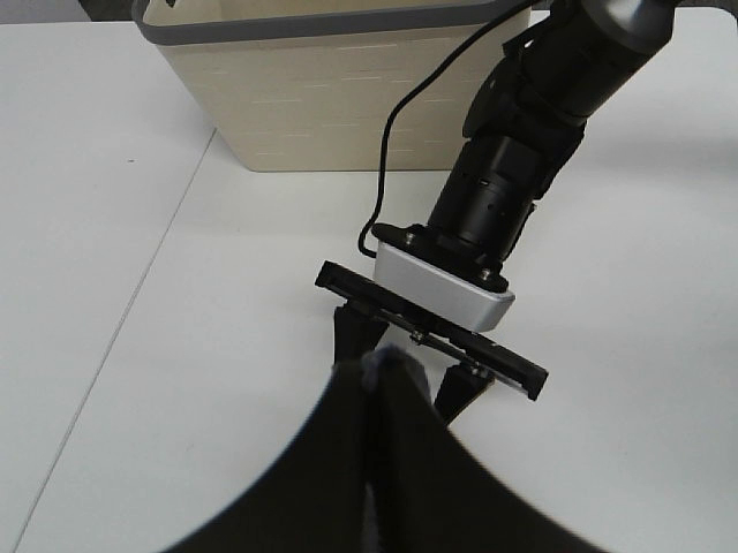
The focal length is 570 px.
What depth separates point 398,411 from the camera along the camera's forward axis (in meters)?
0.093

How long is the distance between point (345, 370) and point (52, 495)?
1.727ft

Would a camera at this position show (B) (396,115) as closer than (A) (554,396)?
No

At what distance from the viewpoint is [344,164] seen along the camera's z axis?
2.078 feet

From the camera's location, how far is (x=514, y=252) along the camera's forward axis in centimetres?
54.7

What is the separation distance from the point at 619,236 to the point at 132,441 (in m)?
0.488

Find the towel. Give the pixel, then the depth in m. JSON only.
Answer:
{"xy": [392, 471], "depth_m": 0.082}

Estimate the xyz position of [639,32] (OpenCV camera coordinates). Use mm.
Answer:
(144, -115, 303)

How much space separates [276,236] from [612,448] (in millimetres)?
377

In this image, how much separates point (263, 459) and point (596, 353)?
0.297 m

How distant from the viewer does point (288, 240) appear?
611 millimetres

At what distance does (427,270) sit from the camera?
1.126 ft

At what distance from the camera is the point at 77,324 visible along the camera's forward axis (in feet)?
1.994

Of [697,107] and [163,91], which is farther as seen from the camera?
[163,91]

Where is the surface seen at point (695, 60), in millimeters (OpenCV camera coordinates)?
(360, -209, 628)

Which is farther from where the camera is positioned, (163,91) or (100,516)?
(163,91)

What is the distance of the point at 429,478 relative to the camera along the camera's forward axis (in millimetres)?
75

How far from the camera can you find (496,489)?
0.239 ft
